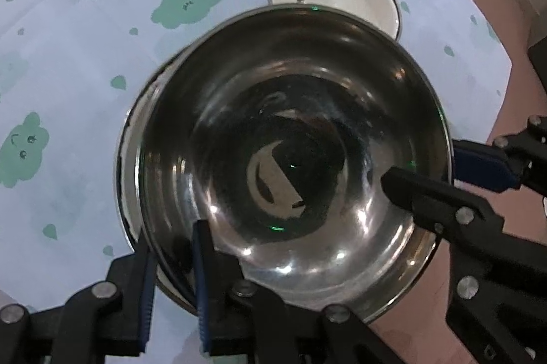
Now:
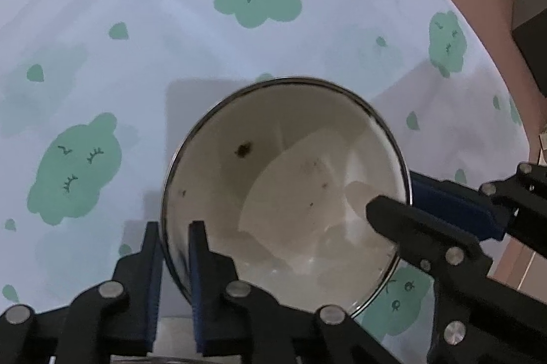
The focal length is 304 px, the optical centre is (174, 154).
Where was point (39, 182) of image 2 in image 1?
[164, 5]
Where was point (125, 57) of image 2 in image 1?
out of view
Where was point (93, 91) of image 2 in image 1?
out of view
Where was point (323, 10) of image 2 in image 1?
out of view
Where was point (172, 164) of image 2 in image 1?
out of view
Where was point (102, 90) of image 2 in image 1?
out of view
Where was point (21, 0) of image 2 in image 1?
out of view
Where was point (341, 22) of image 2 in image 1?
out of view
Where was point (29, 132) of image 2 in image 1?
out of view
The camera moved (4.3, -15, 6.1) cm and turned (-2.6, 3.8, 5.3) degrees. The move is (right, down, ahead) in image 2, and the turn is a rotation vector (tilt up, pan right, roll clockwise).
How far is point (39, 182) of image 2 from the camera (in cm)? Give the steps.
Match in image 1: (164, 5)
Lens distortion: too large to triangulate
Depth by eye ~ 16.3 cm
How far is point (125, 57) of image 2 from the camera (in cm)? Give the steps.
Match in image 1: out of view, so can't triangulate
Depth by eye ~ 16.5 cm
